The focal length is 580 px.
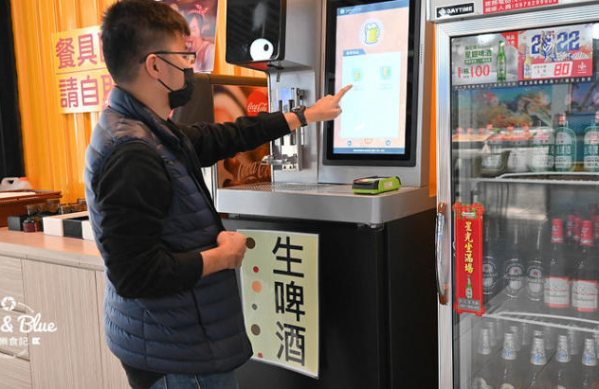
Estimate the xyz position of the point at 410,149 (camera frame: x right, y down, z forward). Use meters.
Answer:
(0.41, -0.17, 2.07)

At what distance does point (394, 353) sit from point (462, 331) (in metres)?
0.24

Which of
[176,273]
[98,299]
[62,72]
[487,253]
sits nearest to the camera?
[176,273]

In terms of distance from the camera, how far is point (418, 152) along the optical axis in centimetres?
205

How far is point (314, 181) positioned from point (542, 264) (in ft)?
3.05

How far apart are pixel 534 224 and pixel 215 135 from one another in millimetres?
1142

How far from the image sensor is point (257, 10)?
84.7 inches

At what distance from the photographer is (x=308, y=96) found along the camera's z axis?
2323mm

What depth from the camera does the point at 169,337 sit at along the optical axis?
167 cm

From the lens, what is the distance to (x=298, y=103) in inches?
91.1

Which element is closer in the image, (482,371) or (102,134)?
(102,134)

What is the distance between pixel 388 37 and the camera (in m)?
2.11

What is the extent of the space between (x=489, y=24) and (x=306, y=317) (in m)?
1.15

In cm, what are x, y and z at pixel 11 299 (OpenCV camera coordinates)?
(-158, 58, 336)

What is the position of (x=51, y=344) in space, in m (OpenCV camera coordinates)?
(-1.29, 0.79, 3.16)

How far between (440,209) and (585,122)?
52 centimetres

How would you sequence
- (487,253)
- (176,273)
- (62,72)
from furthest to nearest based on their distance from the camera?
(62,72)
(487,253)
(176,273)

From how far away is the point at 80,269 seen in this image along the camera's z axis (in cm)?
295

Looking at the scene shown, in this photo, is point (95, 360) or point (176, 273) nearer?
point (176, 273)

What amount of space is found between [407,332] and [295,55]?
1111 millimetres

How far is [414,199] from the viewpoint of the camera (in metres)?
2.02

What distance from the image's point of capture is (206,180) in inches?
100

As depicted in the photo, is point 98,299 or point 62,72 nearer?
point 98,299
